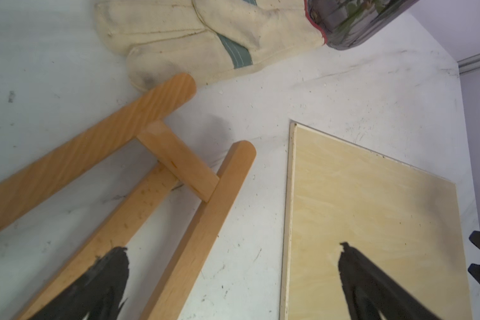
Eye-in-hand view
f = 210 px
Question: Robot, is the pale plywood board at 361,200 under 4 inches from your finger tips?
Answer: no

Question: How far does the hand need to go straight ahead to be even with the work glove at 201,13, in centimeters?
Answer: 15.6 centimeters from the fingertips.

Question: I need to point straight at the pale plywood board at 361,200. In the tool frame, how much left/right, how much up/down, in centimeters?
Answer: The gripper should go 16.4 centimeters to the right and 10.7 centimeters down.

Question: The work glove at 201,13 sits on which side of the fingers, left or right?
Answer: I'm going with left.

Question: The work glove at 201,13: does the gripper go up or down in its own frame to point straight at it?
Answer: To aim directly at the work glove at 201,13, the end effector must shift, in its own frame, up.

